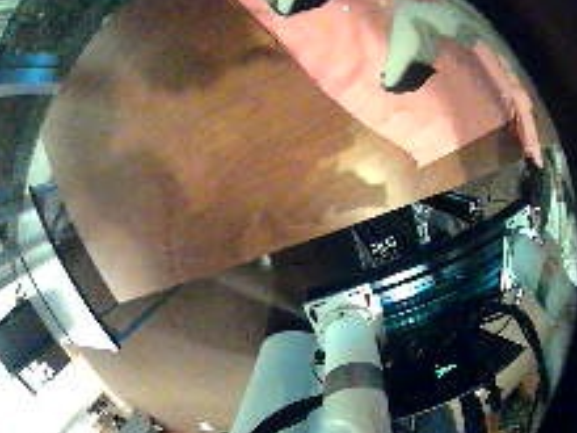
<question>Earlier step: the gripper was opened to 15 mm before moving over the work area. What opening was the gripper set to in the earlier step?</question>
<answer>The gripper was opened to 15 mm.</answer>
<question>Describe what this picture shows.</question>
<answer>A wide, tilted view shows a brown wood-grain surface with a pink cloth or sheet at one side, next to pale robot-like parts and dark equipment with cables.</answer>
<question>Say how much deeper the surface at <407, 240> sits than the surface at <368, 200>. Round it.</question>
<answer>43 centimeters</answer>
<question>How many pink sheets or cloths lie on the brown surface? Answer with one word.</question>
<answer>One</answer>
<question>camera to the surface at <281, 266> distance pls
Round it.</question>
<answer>110 centimeters</answer>
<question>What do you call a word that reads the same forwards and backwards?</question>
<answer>A palindrome</answer>
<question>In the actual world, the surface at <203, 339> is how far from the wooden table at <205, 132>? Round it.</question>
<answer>170 centimeters</answer>
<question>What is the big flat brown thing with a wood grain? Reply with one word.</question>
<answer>Table</answer>
